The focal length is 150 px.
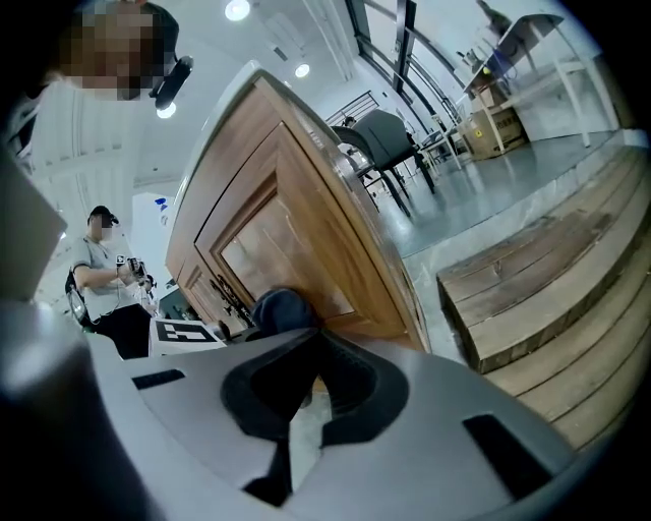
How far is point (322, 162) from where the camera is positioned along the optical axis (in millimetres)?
128

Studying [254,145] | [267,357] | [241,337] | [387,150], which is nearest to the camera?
[267,357]

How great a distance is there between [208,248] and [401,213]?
1.20 meters

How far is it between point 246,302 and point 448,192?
129.2 centimetres

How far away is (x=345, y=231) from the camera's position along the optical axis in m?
0.14

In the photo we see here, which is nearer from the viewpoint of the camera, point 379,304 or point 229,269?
point 379,304

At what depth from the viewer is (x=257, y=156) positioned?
14.2cm

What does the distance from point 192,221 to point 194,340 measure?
0.23 meters

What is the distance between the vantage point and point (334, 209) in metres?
0.14

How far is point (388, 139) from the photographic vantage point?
38.43 inches

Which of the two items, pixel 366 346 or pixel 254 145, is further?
pixel 254 145

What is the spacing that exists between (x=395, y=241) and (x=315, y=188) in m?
0.64

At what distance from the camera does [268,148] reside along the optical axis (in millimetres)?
135

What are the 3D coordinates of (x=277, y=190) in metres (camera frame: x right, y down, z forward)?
(-0.050, -0.071, 0.157)

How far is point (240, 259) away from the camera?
0.23 metres

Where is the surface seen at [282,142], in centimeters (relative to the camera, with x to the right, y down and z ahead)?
(-4.0, -11.0, 12.8)

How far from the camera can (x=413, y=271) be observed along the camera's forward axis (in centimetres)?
51.2

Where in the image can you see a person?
[102, 270]
